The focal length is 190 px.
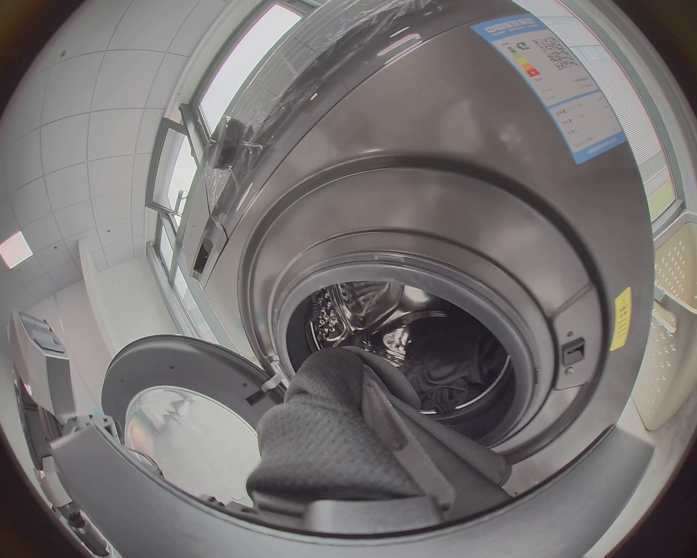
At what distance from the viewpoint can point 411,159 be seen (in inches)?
4.01

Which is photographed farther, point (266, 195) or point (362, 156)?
point (266, 195)

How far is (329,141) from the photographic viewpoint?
0.12 metres

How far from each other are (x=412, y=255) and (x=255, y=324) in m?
0.25

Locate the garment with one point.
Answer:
(341, 435)

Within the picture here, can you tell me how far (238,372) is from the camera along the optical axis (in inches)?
10.02

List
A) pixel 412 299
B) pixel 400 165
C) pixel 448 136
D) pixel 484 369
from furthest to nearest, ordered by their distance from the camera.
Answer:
pixel 412 299
pixel 484 369
pixel 400 165
pixel 448 136

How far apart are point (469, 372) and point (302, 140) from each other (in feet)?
1.14

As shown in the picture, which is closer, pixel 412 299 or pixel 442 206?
pixel 442 206

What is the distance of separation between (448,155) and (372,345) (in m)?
0.55

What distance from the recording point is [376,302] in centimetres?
49.4

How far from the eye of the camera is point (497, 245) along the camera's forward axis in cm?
10.0

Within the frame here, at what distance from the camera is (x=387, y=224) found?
0.13 metres

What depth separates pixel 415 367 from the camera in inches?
13.97

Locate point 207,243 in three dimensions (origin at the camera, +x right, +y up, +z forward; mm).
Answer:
(-212, 52, 241)

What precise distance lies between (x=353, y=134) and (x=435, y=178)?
6.2 cm

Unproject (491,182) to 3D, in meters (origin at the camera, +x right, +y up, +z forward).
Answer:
(0.084, 0.056, 0.086)

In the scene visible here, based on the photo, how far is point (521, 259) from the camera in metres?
0.10
